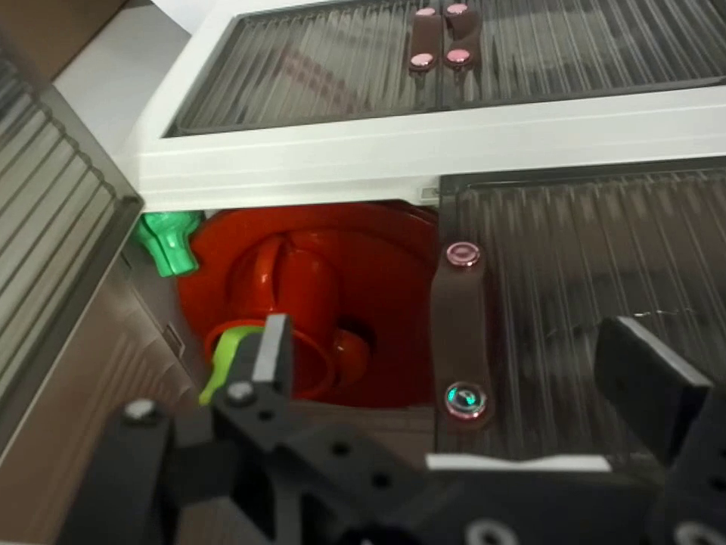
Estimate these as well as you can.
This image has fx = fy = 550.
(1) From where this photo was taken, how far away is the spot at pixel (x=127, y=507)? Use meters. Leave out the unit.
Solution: 0.083
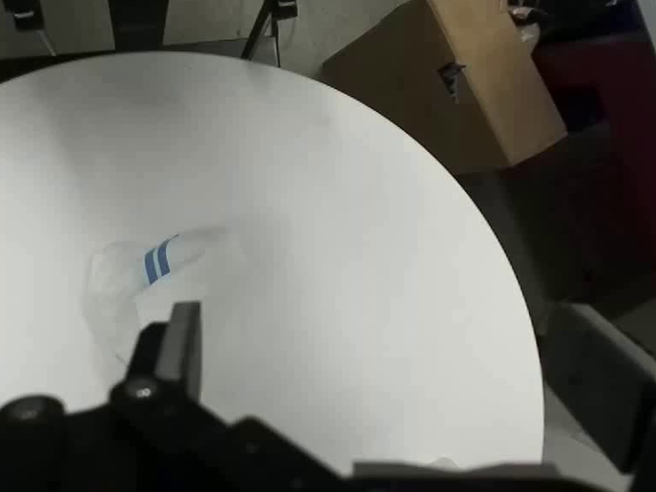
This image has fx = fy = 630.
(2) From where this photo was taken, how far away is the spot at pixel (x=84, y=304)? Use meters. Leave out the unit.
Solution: 0.661
